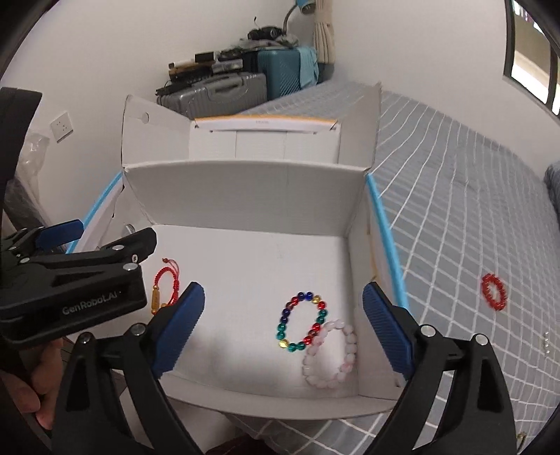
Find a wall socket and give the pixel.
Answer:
(61, 126)

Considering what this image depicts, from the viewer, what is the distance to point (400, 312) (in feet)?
0.26

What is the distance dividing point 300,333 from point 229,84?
33.90 inches

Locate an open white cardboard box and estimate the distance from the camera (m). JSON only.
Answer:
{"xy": [245, 196], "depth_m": 0.268}

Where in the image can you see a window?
(529, 49)

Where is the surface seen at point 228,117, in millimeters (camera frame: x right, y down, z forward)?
(-131, -250, 430)

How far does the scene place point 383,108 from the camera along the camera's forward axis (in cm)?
78.2

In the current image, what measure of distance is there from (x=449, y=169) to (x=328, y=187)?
552 mm

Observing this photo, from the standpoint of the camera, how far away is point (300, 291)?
257 mm

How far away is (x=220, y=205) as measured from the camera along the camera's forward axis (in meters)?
0.28

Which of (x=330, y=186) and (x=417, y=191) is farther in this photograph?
(x=417, y=191)

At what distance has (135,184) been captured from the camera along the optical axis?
258 millimetres

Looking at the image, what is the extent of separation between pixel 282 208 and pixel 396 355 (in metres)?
0.23

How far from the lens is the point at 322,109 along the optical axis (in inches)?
29.34

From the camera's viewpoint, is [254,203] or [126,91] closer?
[254,203]

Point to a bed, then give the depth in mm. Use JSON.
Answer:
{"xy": [455, 210], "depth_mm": 382}

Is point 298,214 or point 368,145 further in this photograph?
point 298,214

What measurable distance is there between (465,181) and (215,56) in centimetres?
107.0

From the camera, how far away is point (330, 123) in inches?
16.65

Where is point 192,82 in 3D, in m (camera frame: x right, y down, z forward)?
(-0.368, -0.573, 0.650)

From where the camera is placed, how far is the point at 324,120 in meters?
0.42
